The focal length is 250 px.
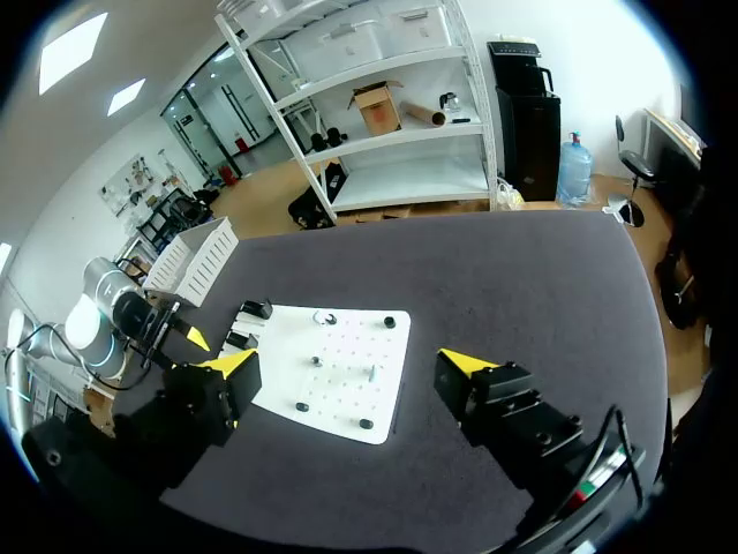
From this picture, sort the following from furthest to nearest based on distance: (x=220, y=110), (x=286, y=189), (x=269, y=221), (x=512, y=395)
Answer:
(x=220, y=110) → (x=286, y=189) → (x=269, y=221) → (x=512, y=395)

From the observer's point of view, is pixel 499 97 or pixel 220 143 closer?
pixel 499 97

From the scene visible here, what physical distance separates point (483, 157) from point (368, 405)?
1785mm

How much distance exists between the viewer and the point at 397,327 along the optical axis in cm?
28.1

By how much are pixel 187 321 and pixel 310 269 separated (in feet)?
1.133

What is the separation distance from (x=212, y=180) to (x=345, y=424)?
196.77 inches

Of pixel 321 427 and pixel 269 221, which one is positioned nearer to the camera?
pixel 321 427

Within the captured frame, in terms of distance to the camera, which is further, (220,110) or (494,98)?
(220,110)

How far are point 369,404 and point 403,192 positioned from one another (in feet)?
4.842

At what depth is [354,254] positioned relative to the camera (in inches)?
15.87

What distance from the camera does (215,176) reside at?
3.873 meters

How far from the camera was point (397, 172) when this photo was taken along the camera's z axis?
171.2 cm

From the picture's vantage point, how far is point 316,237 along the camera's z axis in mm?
479

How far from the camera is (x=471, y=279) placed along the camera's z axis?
29.0 cm

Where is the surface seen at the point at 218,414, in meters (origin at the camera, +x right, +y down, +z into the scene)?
(-0.045, 0.048, 0.060)

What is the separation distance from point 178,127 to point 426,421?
4998 mm

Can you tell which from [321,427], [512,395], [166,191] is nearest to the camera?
[512,395]

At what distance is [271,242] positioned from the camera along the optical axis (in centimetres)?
53.4

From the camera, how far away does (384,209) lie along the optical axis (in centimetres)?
166.1

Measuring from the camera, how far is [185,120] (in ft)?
9.438

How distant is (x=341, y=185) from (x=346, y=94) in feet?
2.452

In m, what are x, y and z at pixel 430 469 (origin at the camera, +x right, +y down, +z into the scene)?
(0.073, 0.193, 0.167)

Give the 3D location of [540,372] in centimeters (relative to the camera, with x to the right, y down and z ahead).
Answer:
(19.3, 10.7, 18.2)
